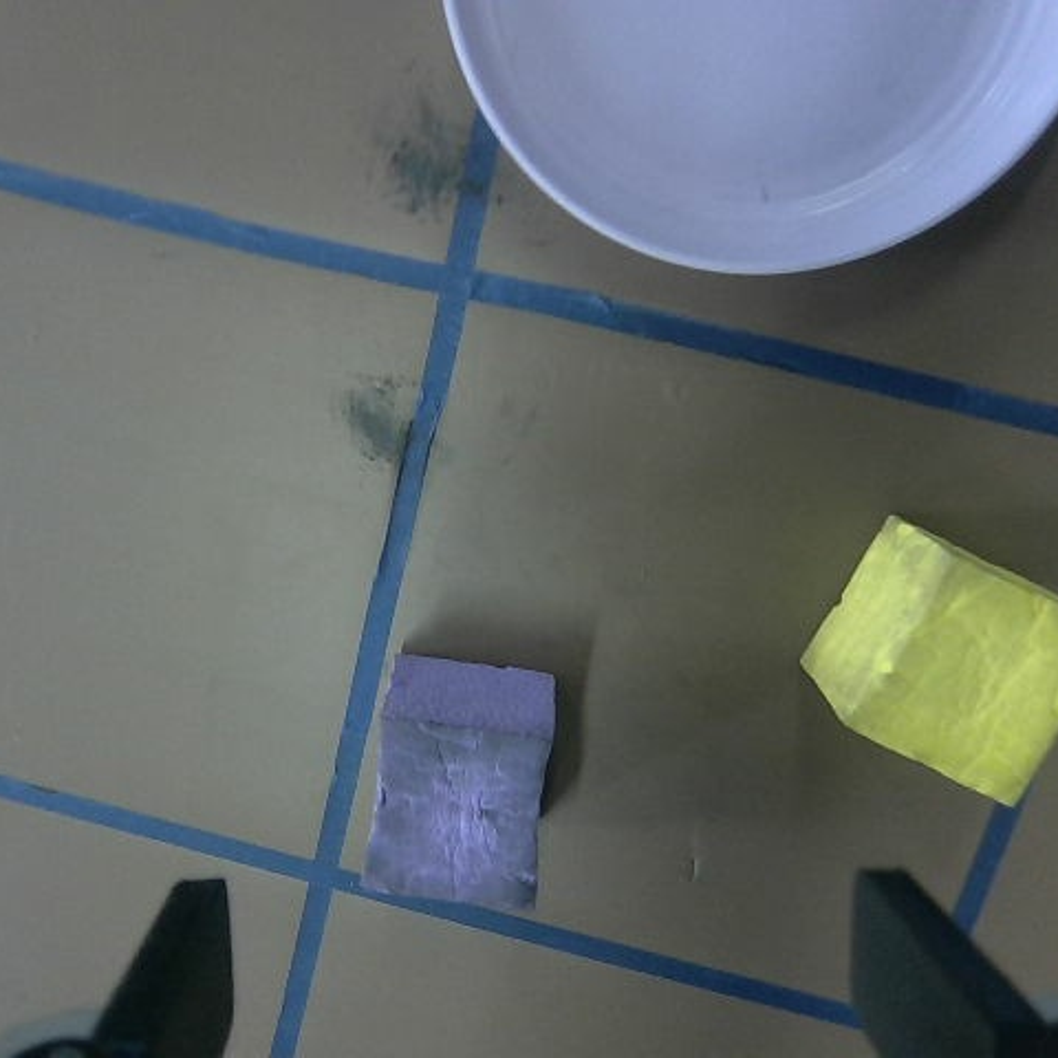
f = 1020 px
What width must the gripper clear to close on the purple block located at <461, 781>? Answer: 53 millimeters
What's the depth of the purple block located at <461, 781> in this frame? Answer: 330 millimeters
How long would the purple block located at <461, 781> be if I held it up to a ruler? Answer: 82 millimeters
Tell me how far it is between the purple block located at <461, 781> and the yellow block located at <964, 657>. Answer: 158 millimeters
